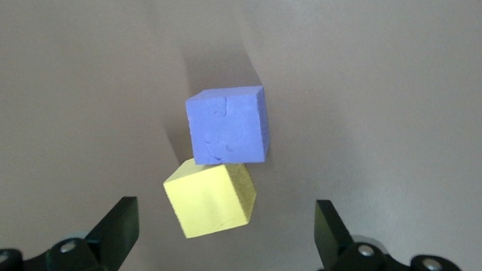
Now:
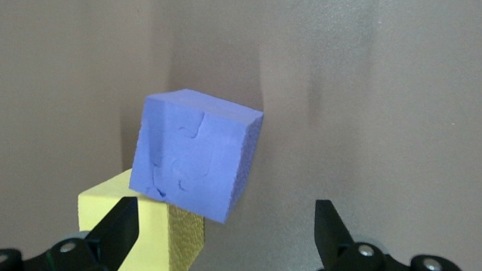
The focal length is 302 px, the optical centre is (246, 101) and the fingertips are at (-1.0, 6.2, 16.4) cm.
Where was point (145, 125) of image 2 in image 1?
[191, 119]
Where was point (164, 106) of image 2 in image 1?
[199, 103]
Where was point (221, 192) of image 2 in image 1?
[255, 142]
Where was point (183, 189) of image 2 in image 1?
[230, 150]
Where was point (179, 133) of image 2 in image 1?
[215, 116]
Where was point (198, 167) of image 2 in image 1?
[235, 132]
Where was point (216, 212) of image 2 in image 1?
[257, 156]
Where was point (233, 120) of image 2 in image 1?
[246, 94]
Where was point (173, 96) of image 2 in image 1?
[200, 95]
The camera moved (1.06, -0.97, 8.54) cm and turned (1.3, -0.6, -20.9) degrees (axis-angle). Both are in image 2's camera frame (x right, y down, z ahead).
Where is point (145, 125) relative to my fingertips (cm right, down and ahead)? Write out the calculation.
In image 1: (191, 119)
Lens distortion: small
Corrected for the turn = (191, 119) rotated by (-1.3, 0.6, 20.9) degrees = (190, 105)
Parallax in x = 190 - 145 = 45 px
Pixels from centre = 190 - 246 = -56 px
Depth = (focal length * move right - pixels from centre * move ahead) / parallax = (302 * 1.06 - (-56) * 8.54) / 45 = (320.12 - (-478.24)) / 45 = 798.36 / 45 = 17.7 cm
Right of the camera = (x - centre x) * depth / focal length = (145 - 246) * 17.7 / 302 = -5.9 cm
Down from the camera = (y - centre y) * depth / focal length = (125 - 101) * 17.7 / 302 = 1.4 cm
From the fingertips = (right, down, depth) - fingertips = (-5.9, 1.4, 17.7) - (-1.0, 6.2, 16.4) = (-4.9, -4.8, 1.3) cm
Between the fingers? no
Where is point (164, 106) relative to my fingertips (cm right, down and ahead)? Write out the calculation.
In image 1: (199, 103)
Lens distortion: small
Corrected for the turn = (199, 103) rotated by (-1.3, 0.6, 20.9) degrees = (203, 93)
Parallax in x = 203 - 164 = 39 px
Pixels from centre = 203 - 246 = -43 px
Depth = (focal length * move right - pixels from centre * move ahead) / parallax = (302 * 1.06 - (-43) * 8.54) / 39 = (320.12 - (-367.22)) / 39 = 687.34 / 39 = 17.6 cm
Right of the camera = (x - centre x) * depth / focal length = (164 - 246) * 17.6 / 302 = -4.8 cm
Down from the camera = (y - centre y) * depth / focal length = (106 - 101) * 17.6 / 302 = 0.3 cm
From the fingertips = (right, down, depth) - fingertips = (-4.8, 0.3, 17.6) - (-1.0, 6.2, 16.4) = (-3.8, -5.9, 1.2) cm
Between the fingers? no
